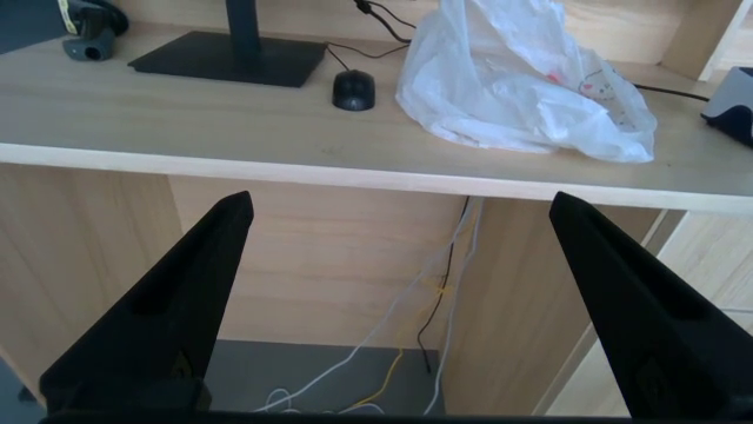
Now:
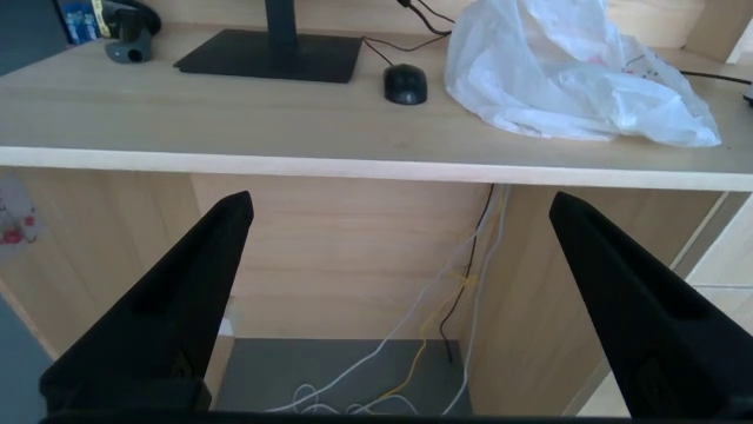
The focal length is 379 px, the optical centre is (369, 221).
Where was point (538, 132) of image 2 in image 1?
[475, 142]
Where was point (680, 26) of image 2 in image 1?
[657, 42]
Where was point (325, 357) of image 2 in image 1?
[300, 361]
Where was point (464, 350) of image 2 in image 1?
[440, 360]
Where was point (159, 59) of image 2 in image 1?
[119, 57]
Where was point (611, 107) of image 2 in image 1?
[538, 119]
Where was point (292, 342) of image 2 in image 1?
[268, 345]
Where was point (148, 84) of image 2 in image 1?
[101, 82]
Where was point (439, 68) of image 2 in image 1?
[394, 76]
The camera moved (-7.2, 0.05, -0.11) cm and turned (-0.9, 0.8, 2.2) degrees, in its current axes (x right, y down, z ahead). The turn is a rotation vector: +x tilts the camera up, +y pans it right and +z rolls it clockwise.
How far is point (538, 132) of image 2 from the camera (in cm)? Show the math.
Same point in image 1: (475, 142)
Lens distortion: small
Without the rotation = (475, 142) rotated by (0.9, -0.8, -2.2) degrees = (466, 132)
Disparity in x = 466 - 538 = -72 px
Pixels from centre = 466 - 369 = 97 px
Depth = (focal length · move right - pixels from centre · move ahead) / disparity = (379 · (-7.2) - 97 · (-0.11)) / (-72) = (-2728.8 - (-10.67)) / (-72) = -2718.13 / (-72) = 37.8 cm
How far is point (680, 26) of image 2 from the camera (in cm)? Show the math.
Same point in image 1: (657, 42)
Lens distortion: too large to triangulate
Depth by eye ≈ 70.1 cm
